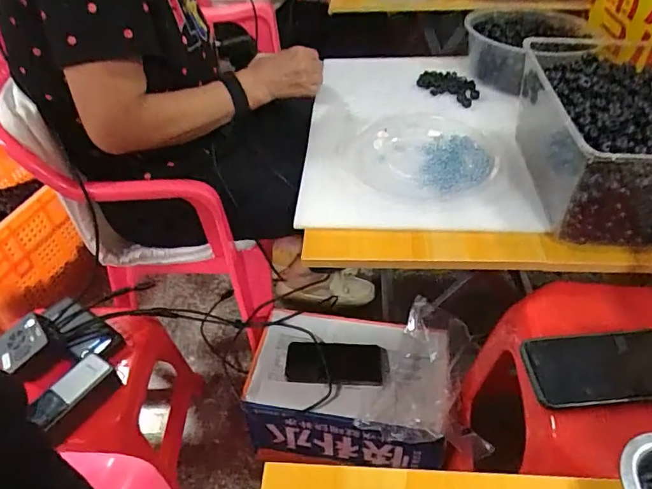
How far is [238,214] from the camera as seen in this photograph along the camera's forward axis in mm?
814

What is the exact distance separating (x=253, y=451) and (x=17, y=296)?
60.6 centimetres

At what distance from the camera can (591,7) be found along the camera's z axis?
1.196 meters

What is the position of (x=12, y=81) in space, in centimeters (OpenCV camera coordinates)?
(-45.4, -23.6, 71.4)

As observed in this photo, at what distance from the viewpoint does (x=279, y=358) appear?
0.877 m

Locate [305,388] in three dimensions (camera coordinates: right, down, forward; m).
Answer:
(-0.035, 0.243, 0.829)

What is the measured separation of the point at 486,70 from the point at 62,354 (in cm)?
87.0

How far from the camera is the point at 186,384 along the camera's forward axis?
1038mm

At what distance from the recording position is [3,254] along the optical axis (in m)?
1.006

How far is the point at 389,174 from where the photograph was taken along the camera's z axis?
2.401 ft

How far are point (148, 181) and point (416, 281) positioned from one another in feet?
2.347

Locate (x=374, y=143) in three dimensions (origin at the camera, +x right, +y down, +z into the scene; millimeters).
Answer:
(77, -161, 786)

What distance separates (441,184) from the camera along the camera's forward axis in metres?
0.704

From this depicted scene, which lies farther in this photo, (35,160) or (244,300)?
(244,300)

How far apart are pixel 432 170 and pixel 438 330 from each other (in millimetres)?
324

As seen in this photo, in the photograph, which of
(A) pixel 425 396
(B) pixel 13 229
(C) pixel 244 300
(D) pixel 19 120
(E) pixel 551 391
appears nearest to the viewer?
(E) pixel 551 391

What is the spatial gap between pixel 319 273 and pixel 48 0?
2.319 feet

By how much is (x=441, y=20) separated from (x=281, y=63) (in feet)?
2.178

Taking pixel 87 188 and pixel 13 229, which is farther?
pixel 13 229

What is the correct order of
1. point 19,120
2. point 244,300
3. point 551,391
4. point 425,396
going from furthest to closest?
1. point 244,300
2. point 425,396
3. point 19,120
4. point 551,391

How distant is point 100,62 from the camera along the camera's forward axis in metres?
0.632

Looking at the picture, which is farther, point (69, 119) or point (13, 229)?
point (13, 229)

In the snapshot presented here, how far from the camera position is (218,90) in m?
0.765
